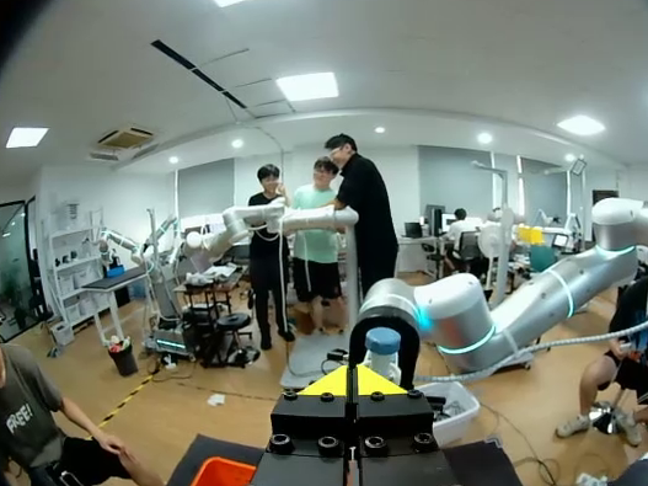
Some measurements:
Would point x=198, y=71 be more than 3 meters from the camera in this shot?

no

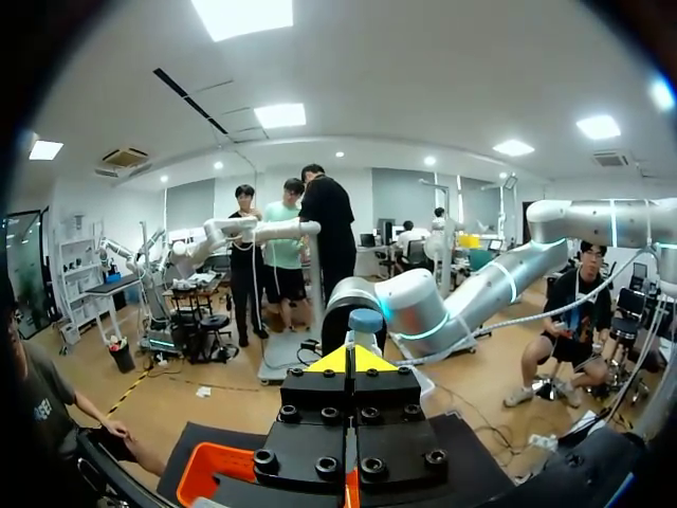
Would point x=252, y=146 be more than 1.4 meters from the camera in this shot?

yes

